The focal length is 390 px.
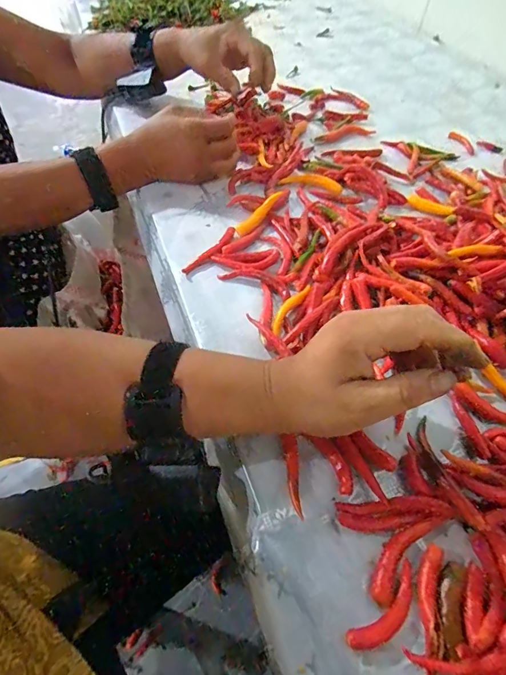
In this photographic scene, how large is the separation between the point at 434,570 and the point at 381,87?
2.380ft

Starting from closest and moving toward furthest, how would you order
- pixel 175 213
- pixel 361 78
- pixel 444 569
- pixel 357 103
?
1. pixel 444 569
2. pixel 175 213
3. pixel 357 103
4. pixel 361 78

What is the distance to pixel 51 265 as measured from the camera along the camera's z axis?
23.51 inches

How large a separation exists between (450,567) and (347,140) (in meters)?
0.513

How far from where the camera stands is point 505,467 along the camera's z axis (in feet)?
0.884

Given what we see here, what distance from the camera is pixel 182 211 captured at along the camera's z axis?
1.410 ft

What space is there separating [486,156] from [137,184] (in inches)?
18.50

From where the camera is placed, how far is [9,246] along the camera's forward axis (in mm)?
540

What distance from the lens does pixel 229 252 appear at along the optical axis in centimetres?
38.8

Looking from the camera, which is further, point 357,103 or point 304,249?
point 357,103

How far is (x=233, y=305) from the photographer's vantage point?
354 mm

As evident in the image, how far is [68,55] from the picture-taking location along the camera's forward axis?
0.560m

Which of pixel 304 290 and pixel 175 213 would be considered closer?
pixel 304 290

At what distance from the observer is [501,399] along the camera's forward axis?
30.6 centimetres

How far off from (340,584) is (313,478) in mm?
62

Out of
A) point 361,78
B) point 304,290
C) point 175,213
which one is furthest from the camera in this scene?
point 361,78

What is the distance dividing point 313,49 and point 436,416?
0.774m

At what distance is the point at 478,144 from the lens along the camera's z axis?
55.0 centimetres

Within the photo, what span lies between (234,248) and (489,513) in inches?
11.75

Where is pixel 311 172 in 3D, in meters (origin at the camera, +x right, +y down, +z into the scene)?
(0.071, -0.199, 0.472)

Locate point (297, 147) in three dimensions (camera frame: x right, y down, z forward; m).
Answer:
(0.059, -0.249, 0.512)

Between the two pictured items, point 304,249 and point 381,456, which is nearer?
point 381,456

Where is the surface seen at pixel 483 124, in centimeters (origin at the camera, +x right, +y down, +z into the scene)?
(35.2, -32.5, 59.8)
